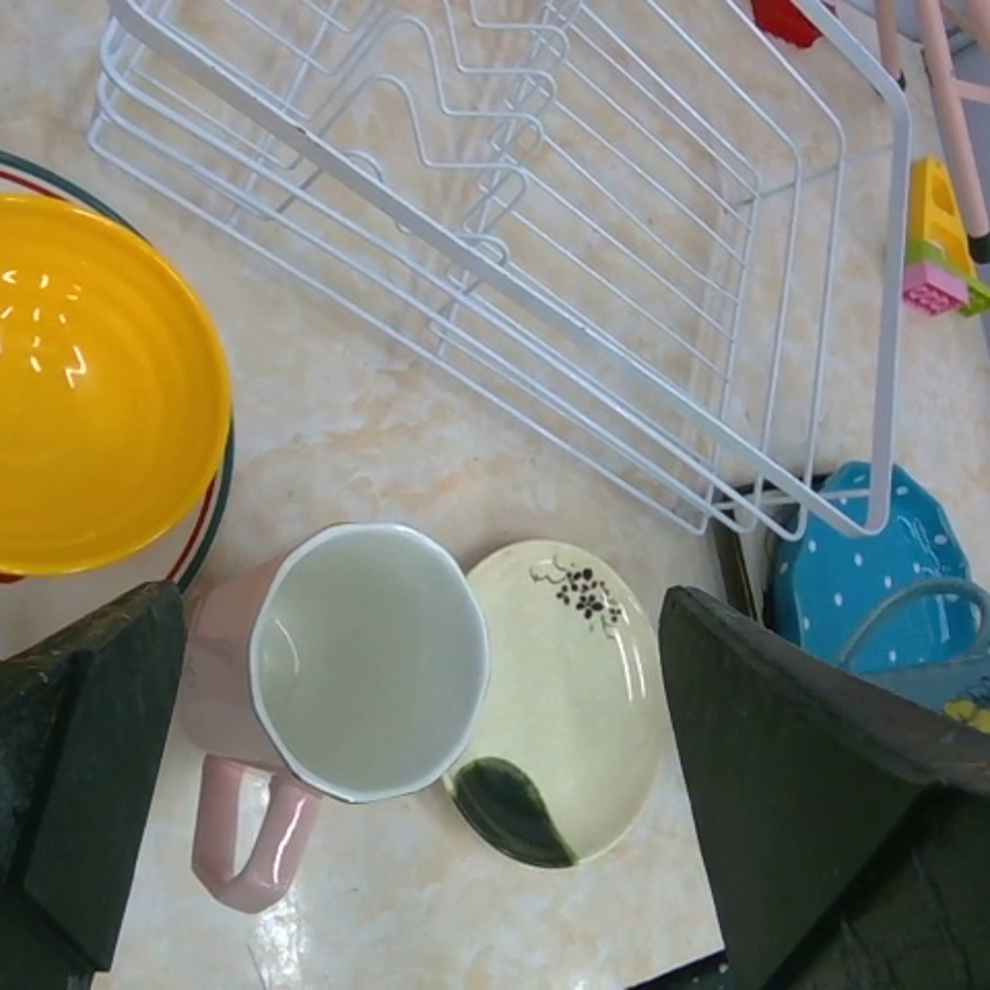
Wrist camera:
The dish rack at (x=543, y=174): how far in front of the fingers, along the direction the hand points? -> About 0.396 m, forward only.
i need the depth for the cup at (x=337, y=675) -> 0.331 m, roughly.
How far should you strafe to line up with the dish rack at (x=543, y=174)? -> 0.074 m to the right, roughly.
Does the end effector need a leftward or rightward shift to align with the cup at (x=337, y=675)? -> My answer: left.
